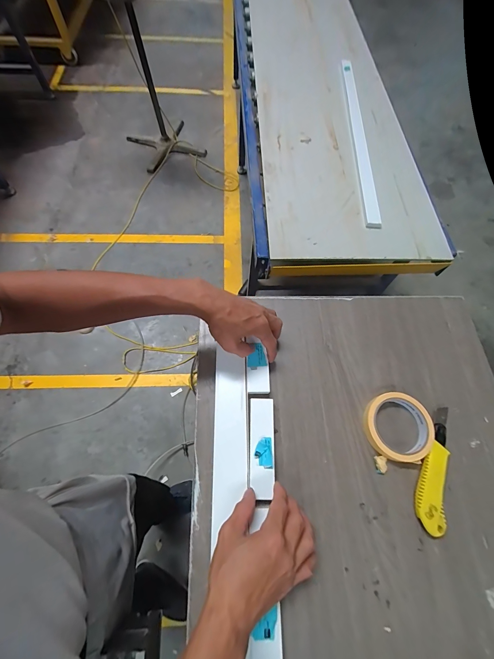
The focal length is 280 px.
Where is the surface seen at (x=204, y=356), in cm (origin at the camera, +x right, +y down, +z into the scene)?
(-7.1, 4.5, 47.3)

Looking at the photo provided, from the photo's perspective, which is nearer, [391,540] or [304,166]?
[391,540]

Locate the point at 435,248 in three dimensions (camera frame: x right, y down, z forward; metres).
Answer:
(0.625, -0.270, 0.943)

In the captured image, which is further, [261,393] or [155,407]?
[155,407]

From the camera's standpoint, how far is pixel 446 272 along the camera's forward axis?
5.693 ft

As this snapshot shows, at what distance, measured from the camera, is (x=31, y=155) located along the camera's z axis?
6.260 ft

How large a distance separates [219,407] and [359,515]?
0.793 feet

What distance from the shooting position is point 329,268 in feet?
3.12

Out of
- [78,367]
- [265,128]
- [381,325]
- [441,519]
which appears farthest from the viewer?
[78,367]

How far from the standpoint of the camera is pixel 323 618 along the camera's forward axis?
348 mm

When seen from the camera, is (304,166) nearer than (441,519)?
No

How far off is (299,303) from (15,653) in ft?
1.64

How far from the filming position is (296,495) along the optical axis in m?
0.39

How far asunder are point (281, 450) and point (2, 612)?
1.026ft

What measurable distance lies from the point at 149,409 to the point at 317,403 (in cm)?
105.7

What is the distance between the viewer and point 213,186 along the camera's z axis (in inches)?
75.74

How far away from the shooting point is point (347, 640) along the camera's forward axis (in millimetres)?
343

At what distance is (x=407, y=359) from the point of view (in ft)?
1.57

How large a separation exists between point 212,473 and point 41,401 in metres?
1.27

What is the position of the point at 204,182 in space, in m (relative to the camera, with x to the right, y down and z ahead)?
(-0.288, -0.993, 1.922)

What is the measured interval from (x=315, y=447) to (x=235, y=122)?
7.944 ft

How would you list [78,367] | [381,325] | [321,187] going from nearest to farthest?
[381,325] → [321,187] → [78,367]

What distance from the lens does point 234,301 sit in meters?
0.38
